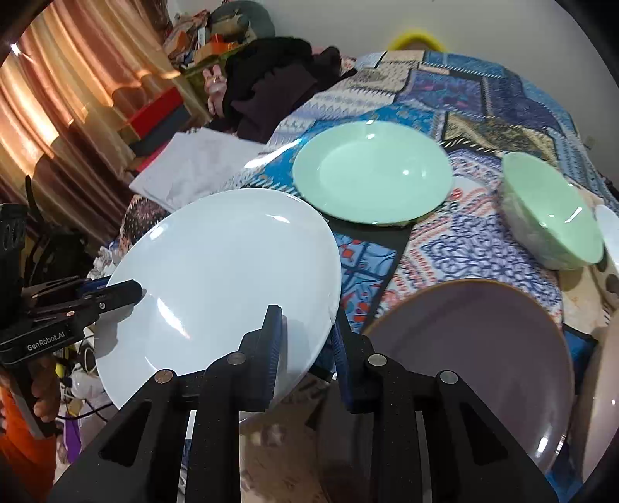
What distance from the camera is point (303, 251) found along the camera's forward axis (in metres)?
0.146

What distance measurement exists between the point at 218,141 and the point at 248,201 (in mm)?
504

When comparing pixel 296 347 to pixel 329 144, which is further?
pixel 329 144

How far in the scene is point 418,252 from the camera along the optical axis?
0.177 metres

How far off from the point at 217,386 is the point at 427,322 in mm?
128

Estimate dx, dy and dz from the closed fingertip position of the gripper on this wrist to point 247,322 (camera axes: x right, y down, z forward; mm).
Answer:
(-34, 2, 6)

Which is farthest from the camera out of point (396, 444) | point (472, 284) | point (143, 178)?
point (143, 178)

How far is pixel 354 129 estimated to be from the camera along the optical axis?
0.936ft

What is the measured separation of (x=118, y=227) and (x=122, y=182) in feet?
1.037

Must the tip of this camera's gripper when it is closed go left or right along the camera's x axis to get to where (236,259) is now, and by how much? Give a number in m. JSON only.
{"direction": "left", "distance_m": 0.048}

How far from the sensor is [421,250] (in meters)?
0.176

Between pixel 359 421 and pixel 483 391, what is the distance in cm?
8.4

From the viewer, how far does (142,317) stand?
0.151 meters

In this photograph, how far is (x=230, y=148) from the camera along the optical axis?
535mm

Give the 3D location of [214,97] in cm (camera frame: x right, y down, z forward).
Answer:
(-34.5, -61.7, 73.0)

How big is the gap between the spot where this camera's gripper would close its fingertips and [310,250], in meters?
0.043

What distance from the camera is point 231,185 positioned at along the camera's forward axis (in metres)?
0.356

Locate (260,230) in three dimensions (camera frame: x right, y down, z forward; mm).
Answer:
(-30, -19, 167)

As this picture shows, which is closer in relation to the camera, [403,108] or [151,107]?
[403,108]

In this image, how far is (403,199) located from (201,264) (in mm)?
193

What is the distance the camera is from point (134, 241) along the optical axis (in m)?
0.481

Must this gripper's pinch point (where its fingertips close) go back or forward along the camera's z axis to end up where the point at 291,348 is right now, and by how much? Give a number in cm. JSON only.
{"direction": "back", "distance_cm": 2.0}

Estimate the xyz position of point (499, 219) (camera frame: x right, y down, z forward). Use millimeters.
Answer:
(182, -35, 164)

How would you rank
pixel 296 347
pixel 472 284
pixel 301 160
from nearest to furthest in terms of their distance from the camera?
pixel 296 347 → pixel 472 284 → pixel 301 160

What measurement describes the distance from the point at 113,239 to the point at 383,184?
172.3cm

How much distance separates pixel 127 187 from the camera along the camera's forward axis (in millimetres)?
1182

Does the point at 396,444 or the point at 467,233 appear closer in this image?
the point at 396,444
